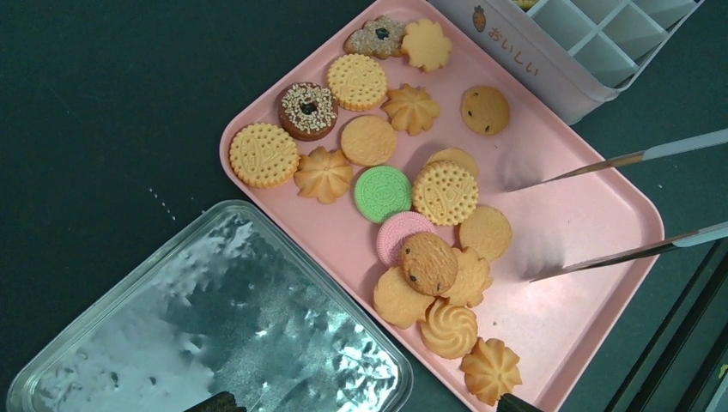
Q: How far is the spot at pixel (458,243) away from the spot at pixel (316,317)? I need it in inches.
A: 4.6
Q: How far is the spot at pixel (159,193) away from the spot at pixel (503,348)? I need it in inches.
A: 10.5
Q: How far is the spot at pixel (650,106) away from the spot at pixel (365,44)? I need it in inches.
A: 10.4
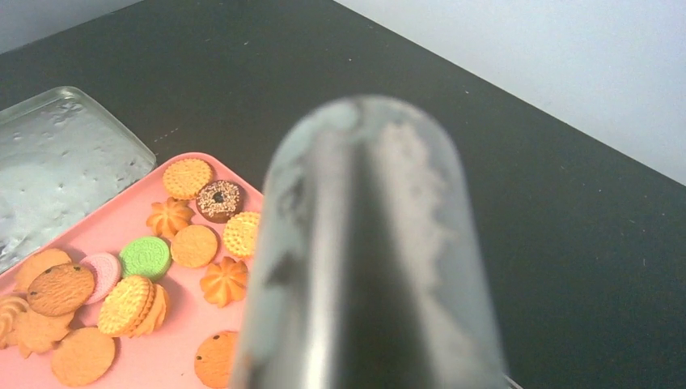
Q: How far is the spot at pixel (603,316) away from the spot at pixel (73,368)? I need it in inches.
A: 17.9
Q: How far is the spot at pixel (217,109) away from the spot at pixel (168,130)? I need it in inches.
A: 2.4
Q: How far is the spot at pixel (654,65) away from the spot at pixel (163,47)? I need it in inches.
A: 24.3
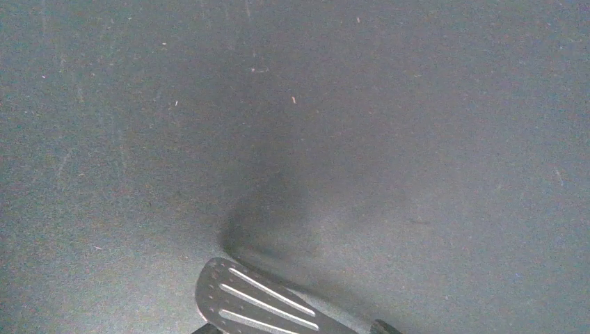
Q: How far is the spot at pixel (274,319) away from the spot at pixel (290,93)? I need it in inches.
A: 3.9
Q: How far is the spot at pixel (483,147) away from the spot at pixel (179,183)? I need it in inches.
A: 6.1
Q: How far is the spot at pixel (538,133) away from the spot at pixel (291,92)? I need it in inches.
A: 5.5
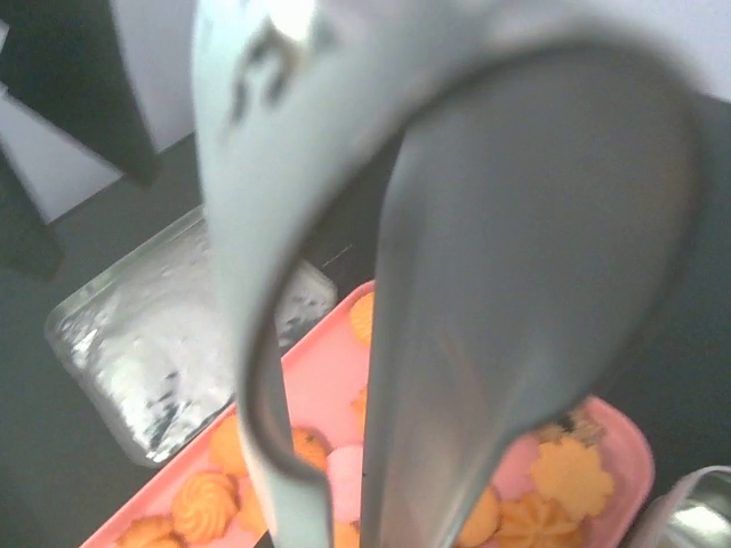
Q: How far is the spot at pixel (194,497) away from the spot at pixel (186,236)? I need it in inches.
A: 9.4
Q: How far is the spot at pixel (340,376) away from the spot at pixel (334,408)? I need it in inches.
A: 0.9
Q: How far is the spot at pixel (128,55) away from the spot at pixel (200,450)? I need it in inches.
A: 17.4
